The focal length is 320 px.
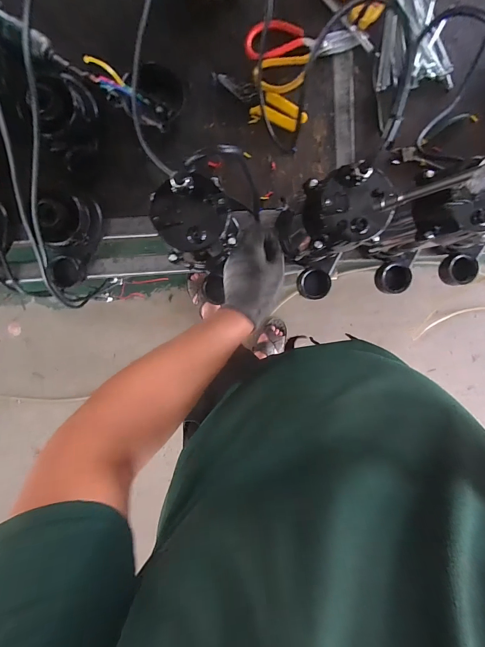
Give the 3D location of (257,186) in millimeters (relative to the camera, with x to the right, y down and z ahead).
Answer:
(27, -245, 578)

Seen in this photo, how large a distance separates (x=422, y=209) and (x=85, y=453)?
46.9 centimetres

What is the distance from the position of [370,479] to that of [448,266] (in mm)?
514

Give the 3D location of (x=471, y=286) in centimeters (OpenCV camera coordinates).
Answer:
(93.5, -15.2, 131.9)

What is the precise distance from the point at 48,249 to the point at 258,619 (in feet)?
1.854

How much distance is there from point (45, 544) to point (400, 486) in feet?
0.755

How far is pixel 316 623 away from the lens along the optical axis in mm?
147

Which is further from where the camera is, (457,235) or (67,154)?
(67,154)

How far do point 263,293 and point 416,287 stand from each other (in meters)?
1.220

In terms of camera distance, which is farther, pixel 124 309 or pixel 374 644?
pixel 124 309

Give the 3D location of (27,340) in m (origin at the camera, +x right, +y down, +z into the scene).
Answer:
(-0.882, 0.069, 1.329)

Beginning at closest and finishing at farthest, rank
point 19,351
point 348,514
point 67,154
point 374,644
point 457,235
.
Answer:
point 374,644 → point 348,514 → point 457,235 → point 67,154 → point 19,351

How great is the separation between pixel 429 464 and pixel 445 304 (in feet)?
4.532

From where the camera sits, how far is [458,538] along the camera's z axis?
189 mm

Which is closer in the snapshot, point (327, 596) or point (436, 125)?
point (327, 596)

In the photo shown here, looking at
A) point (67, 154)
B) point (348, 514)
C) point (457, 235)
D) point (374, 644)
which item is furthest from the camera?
point (67, 154)

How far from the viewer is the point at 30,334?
1327 mm

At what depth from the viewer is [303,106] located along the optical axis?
0.565 meters

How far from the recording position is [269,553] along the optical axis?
0.580 ft

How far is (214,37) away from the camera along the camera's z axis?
53.7cm

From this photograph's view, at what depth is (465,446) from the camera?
27.3 centimetres

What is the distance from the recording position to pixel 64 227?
1.793ft

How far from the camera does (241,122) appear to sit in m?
0.568
